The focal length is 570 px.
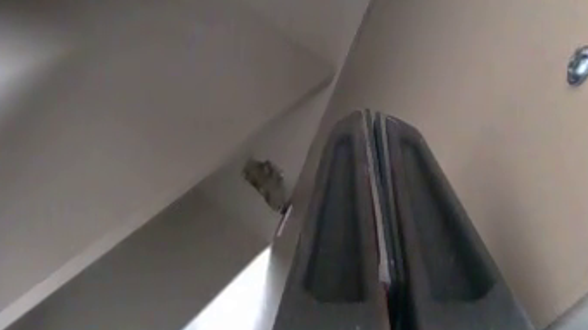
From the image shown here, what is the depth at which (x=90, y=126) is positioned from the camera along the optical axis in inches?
15.30

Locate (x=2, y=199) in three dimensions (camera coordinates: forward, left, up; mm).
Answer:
(339, 169, -20)

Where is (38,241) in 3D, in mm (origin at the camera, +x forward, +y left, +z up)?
(329, 144, -43)

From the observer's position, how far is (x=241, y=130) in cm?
42.4

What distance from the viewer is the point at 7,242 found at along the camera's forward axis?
324mm

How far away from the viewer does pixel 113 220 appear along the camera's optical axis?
35.0 centimetres

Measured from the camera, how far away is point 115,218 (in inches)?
13.84

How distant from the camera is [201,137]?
412 mm

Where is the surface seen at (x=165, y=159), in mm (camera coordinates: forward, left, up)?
(392, 87, 4)

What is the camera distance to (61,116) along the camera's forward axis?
385 millimetres

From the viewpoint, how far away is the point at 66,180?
359 mm

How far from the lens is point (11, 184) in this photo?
0.347 m
